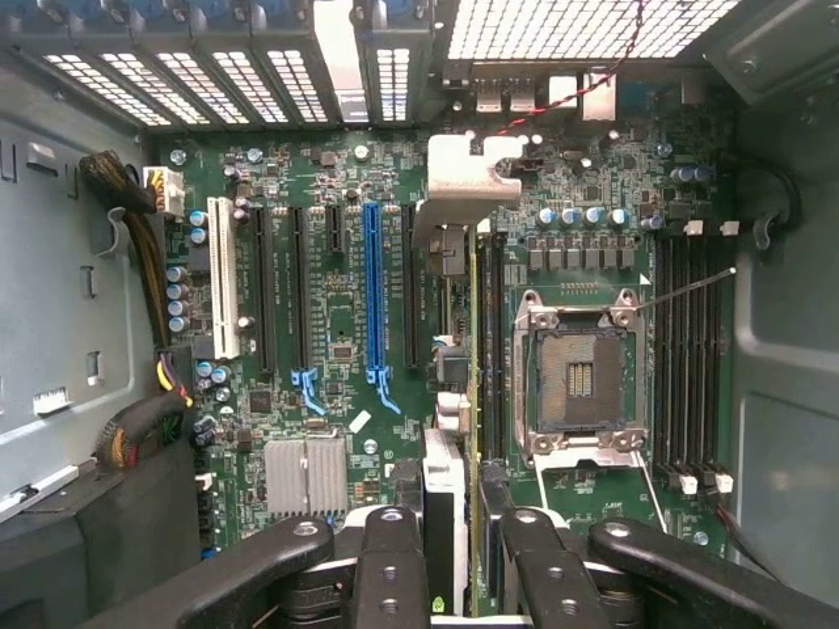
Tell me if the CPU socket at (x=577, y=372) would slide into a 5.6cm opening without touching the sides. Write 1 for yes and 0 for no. 0
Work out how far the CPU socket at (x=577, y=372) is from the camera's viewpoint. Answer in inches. around 11.6in
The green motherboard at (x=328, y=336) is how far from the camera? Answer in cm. around 29.0cm
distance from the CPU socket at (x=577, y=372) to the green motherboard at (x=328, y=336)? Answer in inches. around 5.6in
